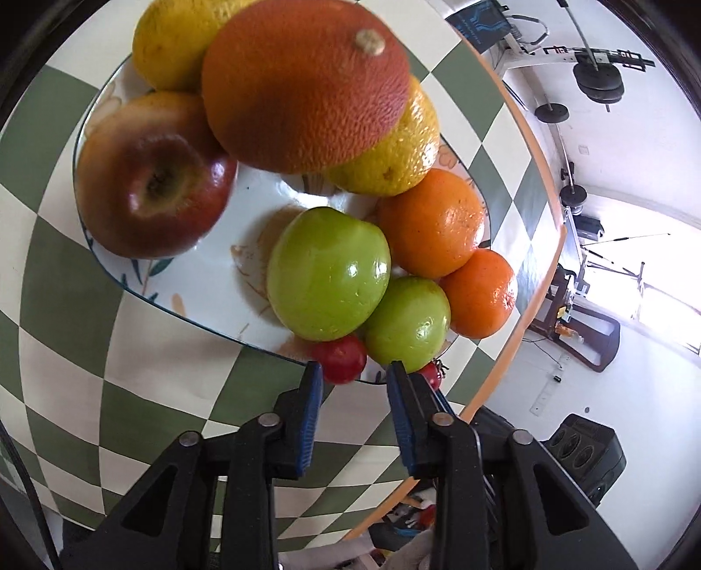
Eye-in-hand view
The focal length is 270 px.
viewer distance to the spot at pixel (x=238, y=204) = 4in
nearer to lens (the spot at pixel (x=322, y=209) / the spot at pixel (x=564, y=378)) = the spot at pixel (x=322, y=209)
the spot at pixel (x=455, y=365) to the spot at pixel (x=538, y=415) dist = 78in
measured depth of the spot at pixel (x=263, y=182) = 4in
camera range to the spot at pixel (x=455, y=365) = 10in
